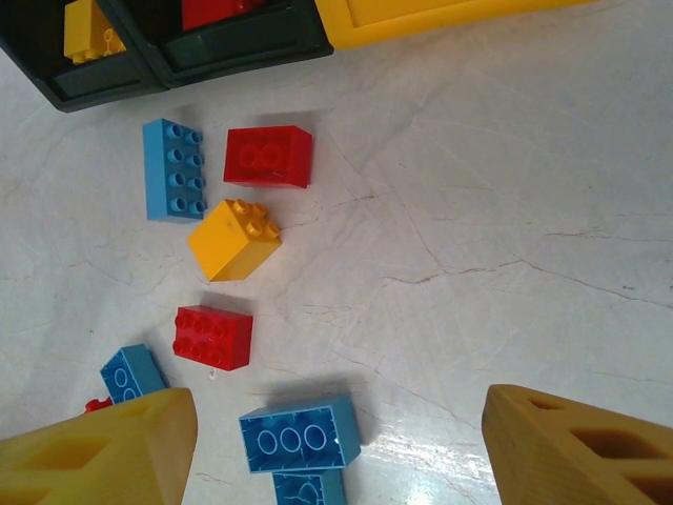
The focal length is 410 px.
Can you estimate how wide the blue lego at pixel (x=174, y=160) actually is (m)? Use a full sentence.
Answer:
The blue lego at pixel (x=174, y=160) has a width of 0.035 metres.
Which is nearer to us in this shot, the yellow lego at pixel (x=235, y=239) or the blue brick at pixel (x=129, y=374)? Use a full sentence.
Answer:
Between the yellow lego at pixel (x=235, y=239) and the blue brick at pixel (x=129, y=374), the one that comes first in depth is the yellow lego.
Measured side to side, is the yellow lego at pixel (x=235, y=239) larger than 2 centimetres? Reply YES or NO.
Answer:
YES
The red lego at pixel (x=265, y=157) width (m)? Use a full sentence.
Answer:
Side to side, the width of the red lego at pixel (x=265, y=157) is about 0.033 metres.
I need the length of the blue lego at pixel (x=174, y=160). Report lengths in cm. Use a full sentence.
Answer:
The actual length of the blue lego at pixel (x=174, y=160) is close to 6.3 centimetres.
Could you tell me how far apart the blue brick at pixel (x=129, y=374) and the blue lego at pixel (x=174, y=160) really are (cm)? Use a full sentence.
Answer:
As the crow flies, the blue brick at pixel (x=129, y=374) to the blue lego at pixel (x=174, y=160) is 15.1 centimetres.
